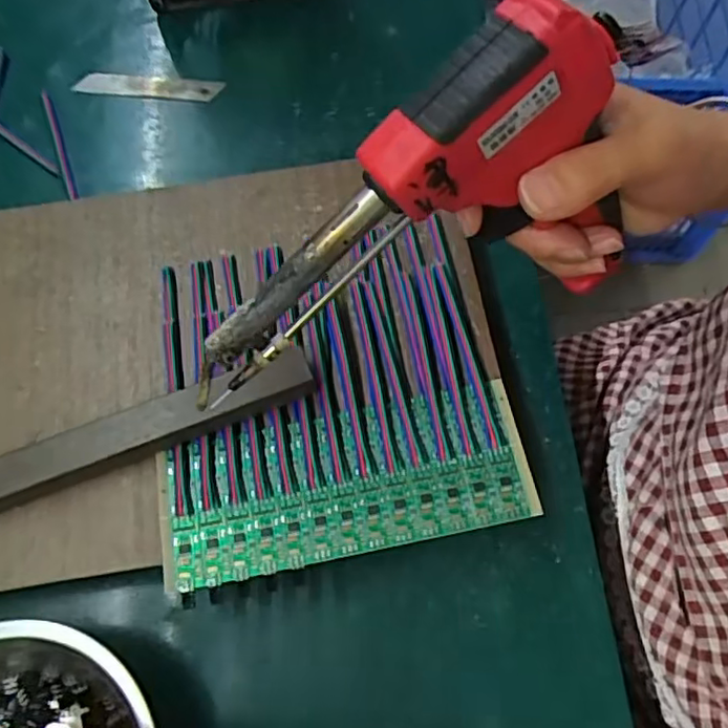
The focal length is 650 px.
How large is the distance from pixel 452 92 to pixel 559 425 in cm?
18.7

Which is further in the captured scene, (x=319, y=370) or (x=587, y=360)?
(x=587, y=360)

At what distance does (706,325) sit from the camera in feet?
0.972

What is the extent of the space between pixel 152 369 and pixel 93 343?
0.035 m

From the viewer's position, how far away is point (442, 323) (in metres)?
0.322

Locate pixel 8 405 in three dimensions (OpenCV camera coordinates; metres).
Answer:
(-0.171, 0.020, 0.311)

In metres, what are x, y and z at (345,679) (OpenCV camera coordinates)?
(-0.008, 0.142, 0.292)

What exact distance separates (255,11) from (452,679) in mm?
445

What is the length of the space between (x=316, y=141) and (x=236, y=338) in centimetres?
22.2

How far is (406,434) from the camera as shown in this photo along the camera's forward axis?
0.987 feet

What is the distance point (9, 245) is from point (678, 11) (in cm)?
133.9

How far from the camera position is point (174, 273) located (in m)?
0.337

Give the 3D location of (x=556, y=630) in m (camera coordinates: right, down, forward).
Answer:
(0.088, 0.121, 0.294)

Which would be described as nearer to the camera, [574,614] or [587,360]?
[574,614]

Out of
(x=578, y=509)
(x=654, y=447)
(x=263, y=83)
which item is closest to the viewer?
(x=578, y=509)

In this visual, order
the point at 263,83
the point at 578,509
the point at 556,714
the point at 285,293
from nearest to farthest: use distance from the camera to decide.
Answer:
the point at 285,293
the point at 556,714
the point at 578,509
the point at 263,83

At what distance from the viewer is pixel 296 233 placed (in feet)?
1.130

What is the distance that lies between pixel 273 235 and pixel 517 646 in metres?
0.235

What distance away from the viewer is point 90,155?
41.5 cm

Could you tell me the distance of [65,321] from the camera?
13.01 inches

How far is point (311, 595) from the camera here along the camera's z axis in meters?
0.303

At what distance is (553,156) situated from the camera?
0.240m

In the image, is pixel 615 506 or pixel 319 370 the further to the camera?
pixel 615 506
